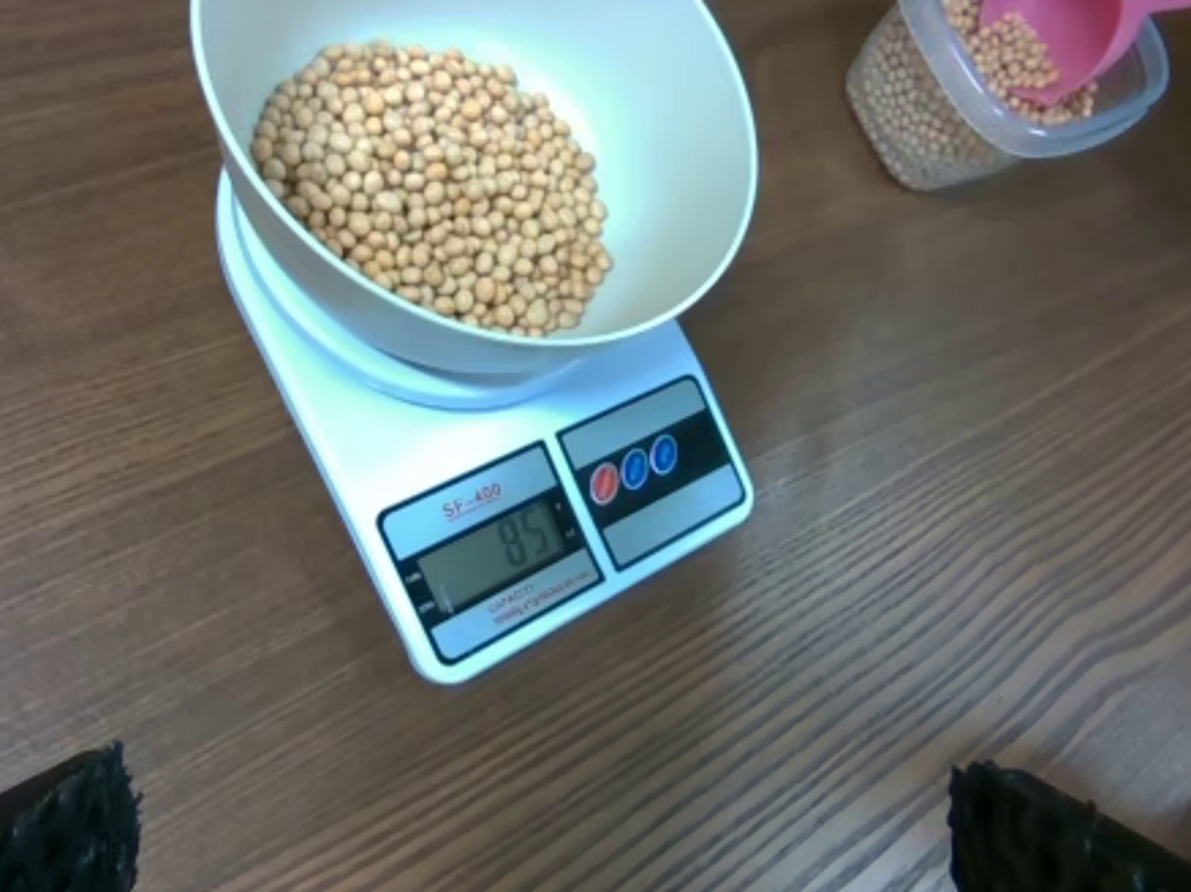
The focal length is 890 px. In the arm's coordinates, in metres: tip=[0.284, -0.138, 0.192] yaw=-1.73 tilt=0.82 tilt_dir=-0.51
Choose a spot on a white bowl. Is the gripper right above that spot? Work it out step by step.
White bowl: at (632, 66)
Going straight down, the gripper lands at: (336, 775)
Error right in the image ≈ 0.073 m
Error up in the image ≈ 0.237 m
Image right, in the arm's axes = (cos(yaw), sin(yaw)) = (cos(-1.73), sin(-1.73)) = (-0.159, -0.987)
Image up, in the arm's axes = (-sin(yaw), cos(yaw)) = (0.987, -0.159)
Move = error right × image right + error up × image up = 0.073 × (-0.159, -0.987) + 0.237 × (0.987, -0.159) = (0.222, -0.110) m
New position = tip + move = (0.284, -0.138) + (0.222, -0.110) = (0.506, -0.248) m
Length of the move = √(0.222² + (-0.110)²) = 0.248 m
Lined up (within 0.02 m)? 0.248 ≥ 0.02, so no
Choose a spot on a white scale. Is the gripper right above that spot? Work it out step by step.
White scale: at (528, 488)
Going straight down, the gripper lands at: (336, 775)
Error right in the image ≈ 0.055 m
Error up in the image ≈ 0.096 m
Image right, in the arm's axes = (cos(yaw), sin(yaw)) = (cos(-1.73), sin(-1.73)) = (-0.159, -0.987)
Image up, in the arm's axes = (-sin(yaw), cos(yaw)) = (0.987, -0.159)
Move = error right × image right + error up × image up = 0.055 × (-0.159, -0.987) + 0.096 × (0.987, -0.159) = (0.086, -0.070) m
New position = tip + move = (0.284, -0.138) + (0.086, -0.070) = (0.370, -0.208) m
Length of the move = √(0.086² + (-0.070)²) = 0.111 m
Lined up (within 0.02 m)? 0.111 ≥ 0.02, so no
